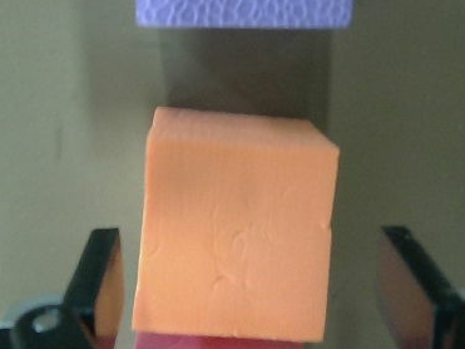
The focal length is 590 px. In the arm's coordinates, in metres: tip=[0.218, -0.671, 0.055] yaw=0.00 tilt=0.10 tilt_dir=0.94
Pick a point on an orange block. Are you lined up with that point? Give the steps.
Orange block: pixel (235, 226)
Where the gripper would land: (242, 223)
Error right in the image ~ -0.002 m
Error up in the image ~ -0.001 m
Image right, in the arm's axes = (cos(yaw), sin(yaw)) = (cos(0.00), sin(0.00)) = (1.000, 0.000)
Image up, in the arm's axes = (-sin(yaw), cos(yaw)) = (0.000, 1.000)
Move = error right * image right + error up * image up = -0.002 * (1.000, 0.000) + (-0.001) * (0.000, 1.000) = (-0.002, -0.001) m
New position = tip + move = (0.218, -0.671) + (-0.002, -0.001) = (0.216, -0.672) m
Length of the move = sqrt((-0.002)**2 + (-0.001)**2) = 0.002 m
Lined up (within 0.02 m)? 0.002 < 0.02, so yes
